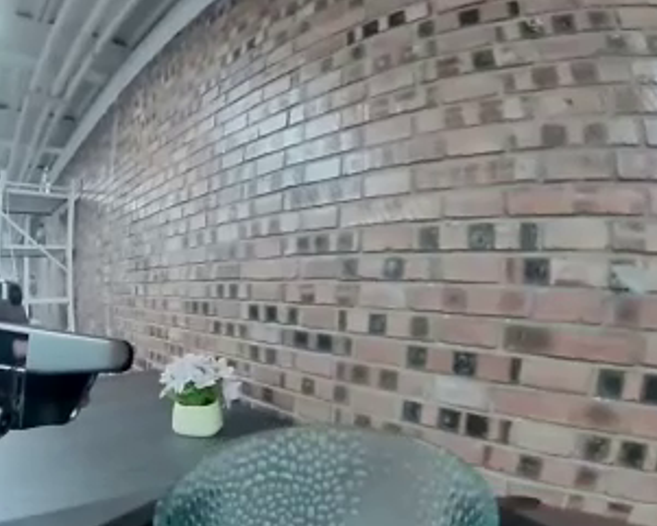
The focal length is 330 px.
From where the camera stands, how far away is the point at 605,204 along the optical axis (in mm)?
456

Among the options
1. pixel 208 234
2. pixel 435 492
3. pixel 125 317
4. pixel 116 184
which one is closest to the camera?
pixel 435 492

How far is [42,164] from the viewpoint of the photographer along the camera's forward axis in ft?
10.130

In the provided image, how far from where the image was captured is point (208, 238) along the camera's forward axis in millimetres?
1088

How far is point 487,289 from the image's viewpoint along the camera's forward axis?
0.563m

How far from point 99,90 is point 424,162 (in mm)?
2681

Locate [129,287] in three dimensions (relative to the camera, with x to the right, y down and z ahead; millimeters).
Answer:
(-987, 89, 1503)

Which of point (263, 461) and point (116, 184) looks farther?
point (116, 184)

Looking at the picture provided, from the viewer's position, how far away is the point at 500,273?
21.72 inches

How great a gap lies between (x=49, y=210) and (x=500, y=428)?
3.502 meters

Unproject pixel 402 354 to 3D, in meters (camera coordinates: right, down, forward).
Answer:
(0.154, 0.185, 0.649)

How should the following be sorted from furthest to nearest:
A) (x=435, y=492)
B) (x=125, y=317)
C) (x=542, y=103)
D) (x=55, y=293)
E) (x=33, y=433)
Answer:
(x=55, y=293), (x=125, y=317), (x=33, y=433), (x=542, y=103), (x=435, y=492)

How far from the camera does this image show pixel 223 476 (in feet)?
0.237

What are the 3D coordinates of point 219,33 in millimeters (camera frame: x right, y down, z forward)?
(-414, -909, 1175)

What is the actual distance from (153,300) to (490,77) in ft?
4.564

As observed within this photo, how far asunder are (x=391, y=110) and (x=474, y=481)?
0.760 meters

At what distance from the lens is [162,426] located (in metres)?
0.729

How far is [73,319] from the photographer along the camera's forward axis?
7.194 ft

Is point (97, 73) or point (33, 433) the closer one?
point (33, 433)

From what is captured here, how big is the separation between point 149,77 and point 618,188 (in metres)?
1.974

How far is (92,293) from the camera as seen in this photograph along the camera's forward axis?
1.926 metres

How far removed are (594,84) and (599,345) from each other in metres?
0.455
